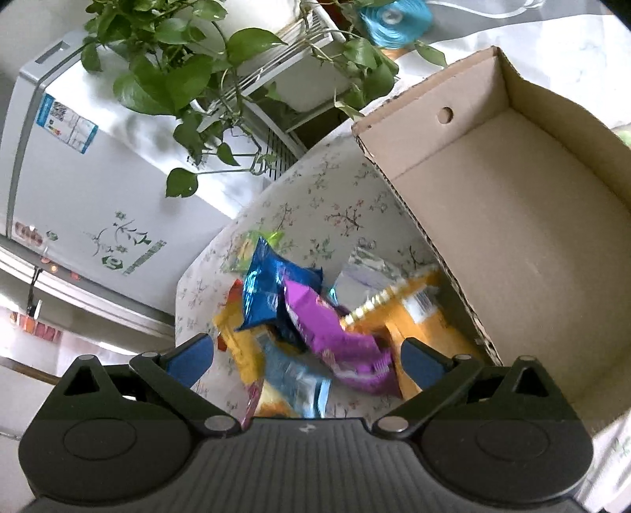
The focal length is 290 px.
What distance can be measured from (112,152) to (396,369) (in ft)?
1.44

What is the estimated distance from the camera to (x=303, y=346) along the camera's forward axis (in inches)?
10.46

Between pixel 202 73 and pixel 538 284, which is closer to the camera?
pixel 538 284

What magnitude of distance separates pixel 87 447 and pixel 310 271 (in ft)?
0.84

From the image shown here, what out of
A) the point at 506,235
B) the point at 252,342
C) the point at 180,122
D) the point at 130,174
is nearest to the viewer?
the point at 506,235

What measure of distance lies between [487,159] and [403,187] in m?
0.09

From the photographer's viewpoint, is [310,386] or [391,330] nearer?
[391,330]

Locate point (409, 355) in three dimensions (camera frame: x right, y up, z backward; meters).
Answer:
(0.043, -0.035, -0.113)

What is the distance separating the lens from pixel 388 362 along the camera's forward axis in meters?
0.18

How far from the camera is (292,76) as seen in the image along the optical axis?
51.9 cm

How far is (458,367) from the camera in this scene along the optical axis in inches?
3.09

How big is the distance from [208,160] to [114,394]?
0.48 meters

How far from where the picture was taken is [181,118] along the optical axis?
426 mm

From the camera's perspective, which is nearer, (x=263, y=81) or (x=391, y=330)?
(x=391, y=330)

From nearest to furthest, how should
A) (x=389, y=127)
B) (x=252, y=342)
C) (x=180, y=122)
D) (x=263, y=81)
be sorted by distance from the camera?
(x=389, y=127) < (x=252, y=342) < (x=263, y=81) < (x=180, y=122)

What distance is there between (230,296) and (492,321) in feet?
0.91

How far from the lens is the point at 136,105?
0.24 m

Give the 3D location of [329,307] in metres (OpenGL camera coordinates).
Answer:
(0.016, -0.027, -0.207)

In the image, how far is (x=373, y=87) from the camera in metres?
0.33

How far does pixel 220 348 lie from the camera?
0.35 m

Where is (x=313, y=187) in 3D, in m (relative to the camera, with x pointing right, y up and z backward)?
(0.010, 0.115, -0.399)

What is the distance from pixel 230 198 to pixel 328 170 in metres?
0.19

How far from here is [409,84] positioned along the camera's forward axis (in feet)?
1.23
